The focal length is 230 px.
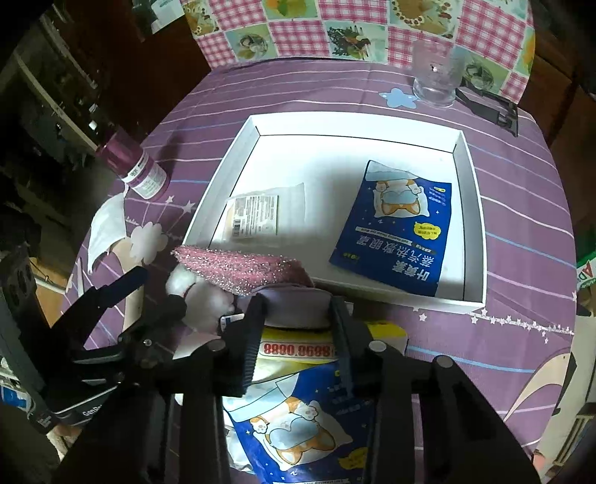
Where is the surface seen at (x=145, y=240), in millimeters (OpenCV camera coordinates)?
(-219, -8, 285)

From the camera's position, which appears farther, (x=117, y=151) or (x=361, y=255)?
(x=117, y=151)

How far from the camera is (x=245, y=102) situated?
36.6 cm

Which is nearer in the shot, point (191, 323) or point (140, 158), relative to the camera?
point (191, 323)

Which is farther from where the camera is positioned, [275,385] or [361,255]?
[361,255]

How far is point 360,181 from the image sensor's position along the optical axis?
231 mm

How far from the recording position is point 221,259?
14.2 centimetres

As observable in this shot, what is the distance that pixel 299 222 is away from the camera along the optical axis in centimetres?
22.8

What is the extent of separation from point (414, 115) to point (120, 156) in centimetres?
41.8

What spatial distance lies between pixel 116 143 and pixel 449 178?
0.416 metres

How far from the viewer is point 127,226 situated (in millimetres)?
312

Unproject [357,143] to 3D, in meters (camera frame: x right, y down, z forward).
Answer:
(0.076, -0.124, 0.252)

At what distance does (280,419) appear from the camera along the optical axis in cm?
10.5

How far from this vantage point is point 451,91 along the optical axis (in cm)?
22.6

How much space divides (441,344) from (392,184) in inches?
6.36

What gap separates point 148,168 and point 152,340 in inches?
10.63

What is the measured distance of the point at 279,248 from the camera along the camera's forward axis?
221 mm

